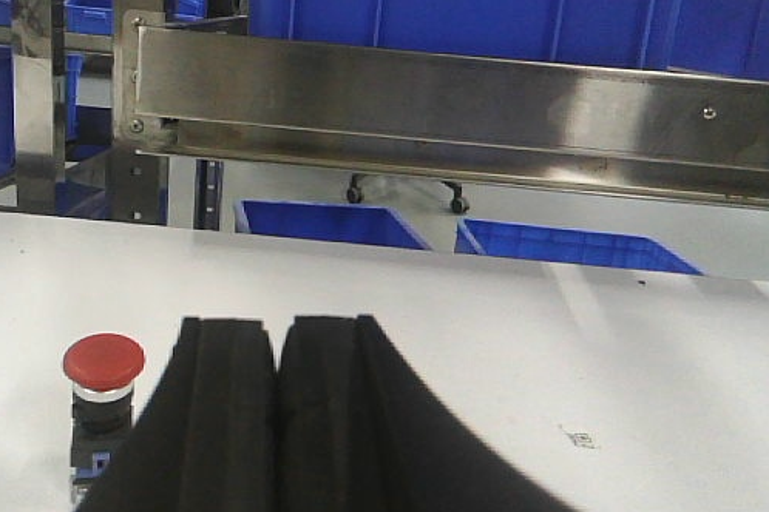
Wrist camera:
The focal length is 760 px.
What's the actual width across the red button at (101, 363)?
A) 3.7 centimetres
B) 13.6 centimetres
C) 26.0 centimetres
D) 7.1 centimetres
A)
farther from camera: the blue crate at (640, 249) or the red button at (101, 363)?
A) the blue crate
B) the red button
A)
